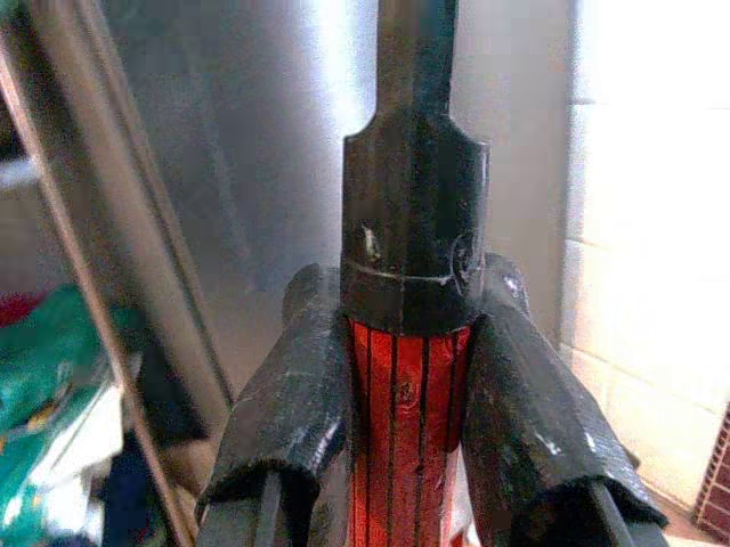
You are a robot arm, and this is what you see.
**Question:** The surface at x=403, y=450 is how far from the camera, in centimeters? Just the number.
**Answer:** 7.6

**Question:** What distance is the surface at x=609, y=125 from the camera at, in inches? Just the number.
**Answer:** 27.9

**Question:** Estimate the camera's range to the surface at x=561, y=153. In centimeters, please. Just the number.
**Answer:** 70.2

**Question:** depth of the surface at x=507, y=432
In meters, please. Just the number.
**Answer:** 0.063

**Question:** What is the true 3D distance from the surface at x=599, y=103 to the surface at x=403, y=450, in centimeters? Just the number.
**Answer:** 77.6

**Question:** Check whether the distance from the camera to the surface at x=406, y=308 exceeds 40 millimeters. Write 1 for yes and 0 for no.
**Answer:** 1

